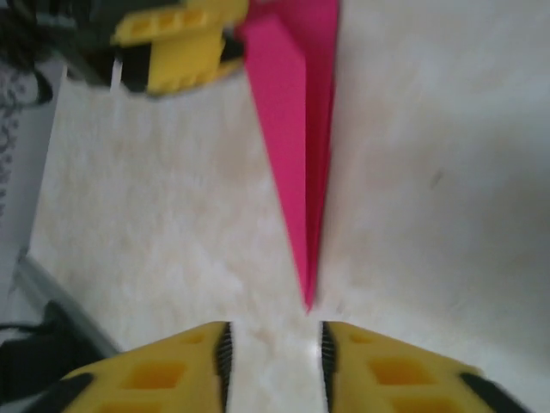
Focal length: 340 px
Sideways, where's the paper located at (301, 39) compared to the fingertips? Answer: Right by 16 mm.
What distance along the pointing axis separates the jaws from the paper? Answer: 156 mm.
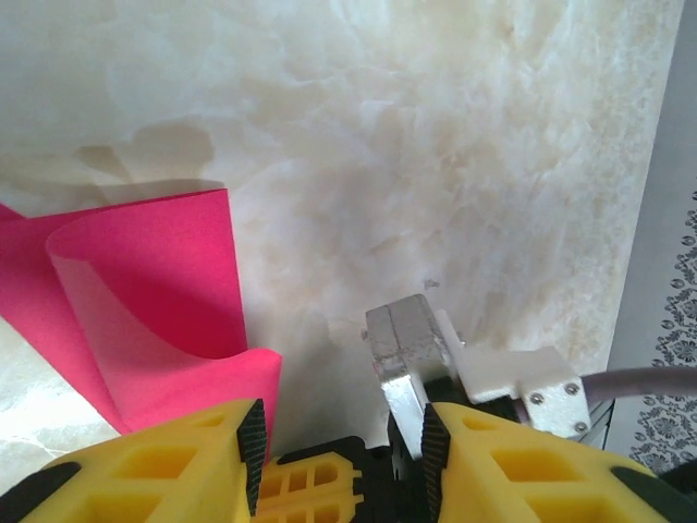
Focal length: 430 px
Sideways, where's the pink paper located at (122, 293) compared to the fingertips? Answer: Left by 67 mm.
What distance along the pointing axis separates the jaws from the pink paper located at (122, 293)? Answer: 42 mm.
